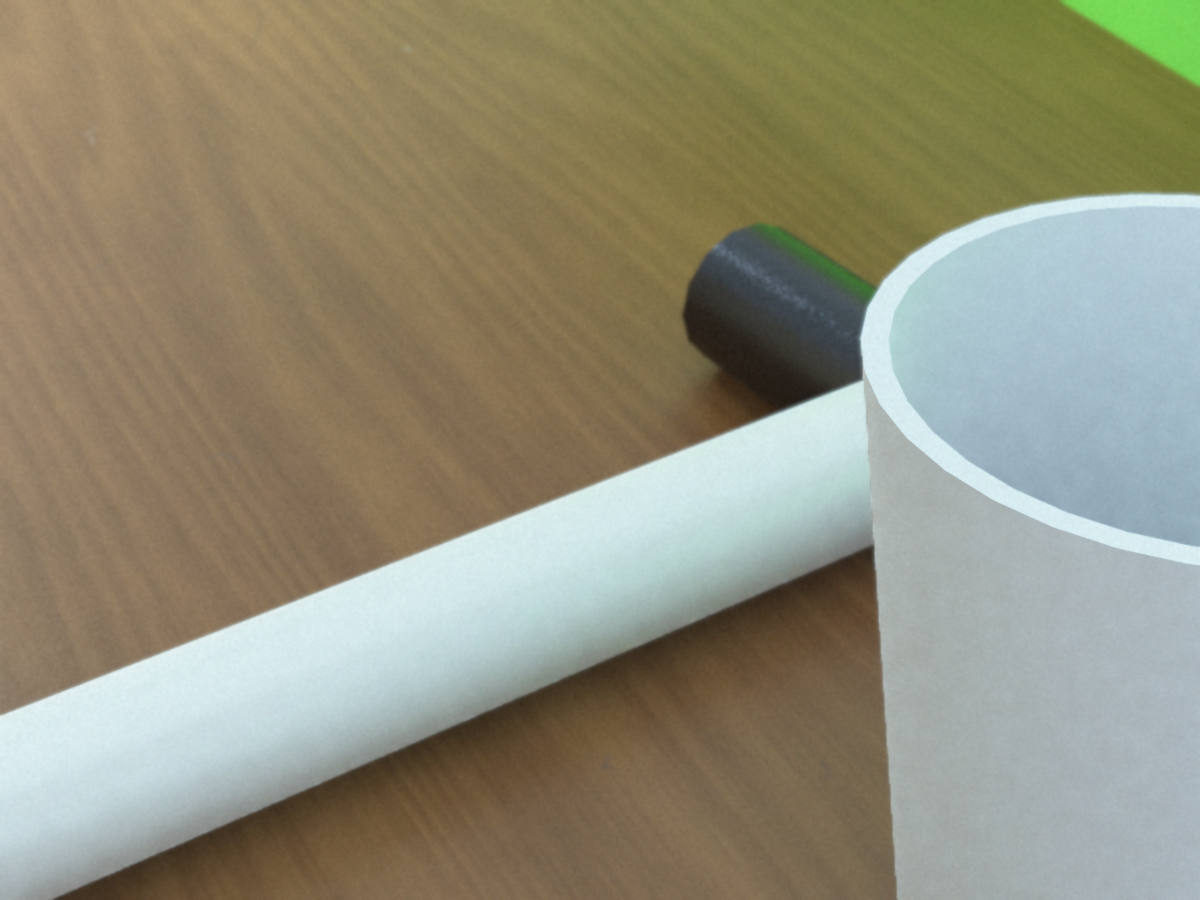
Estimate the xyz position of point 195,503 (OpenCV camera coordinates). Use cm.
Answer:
(-6.7, 0.9, 40.8)

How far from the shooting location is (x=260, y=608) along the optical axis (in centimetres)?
38.4

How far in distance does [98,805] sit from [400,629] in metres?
0.05

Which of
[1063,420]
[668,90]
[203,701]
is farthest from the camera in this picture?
[668,90]

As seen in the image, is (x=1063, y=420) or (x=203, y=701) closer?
(x=1063, y=420)

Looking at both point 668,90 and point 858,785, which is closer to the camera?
point 858,785

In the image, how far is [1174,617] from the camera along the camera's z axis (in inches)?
9.31

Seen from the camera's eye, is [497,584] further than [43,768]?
Yes

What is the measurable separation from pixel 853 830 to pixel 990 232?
96 millimetres

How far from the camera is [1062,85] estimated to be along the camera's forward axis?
0.55 metres

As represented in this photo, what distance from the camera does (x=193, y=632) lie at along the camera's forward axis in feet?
1.24

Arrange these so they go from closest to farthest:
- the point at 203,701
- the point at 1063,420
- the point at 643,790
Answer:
the point at 1063,420, the point at 203,701, the point at 643,790

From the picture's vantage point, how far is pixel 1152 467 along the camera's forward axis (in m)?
0.31

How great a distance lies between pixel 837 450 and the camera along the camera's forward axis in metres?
0.38

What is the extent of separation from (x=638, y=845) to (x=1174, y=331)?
10.3 cm

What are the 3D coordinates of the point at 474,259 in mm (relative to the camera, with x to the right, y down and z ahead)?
(-24, -37, 478)

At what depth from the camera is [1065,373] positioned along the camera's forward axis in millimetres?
300

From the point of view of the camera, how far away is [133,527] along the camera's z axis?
0.40 meters

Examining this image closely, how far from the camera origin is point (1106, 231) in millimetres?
293

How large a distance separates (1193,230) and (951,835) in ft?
0.26

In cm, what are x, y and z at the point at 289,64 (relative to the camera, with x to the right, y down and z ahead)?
(-7.0, -8.7, 55.3)

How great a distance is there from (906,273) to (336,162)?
0.25 m

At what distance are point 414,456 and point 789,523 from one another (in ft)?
0.25
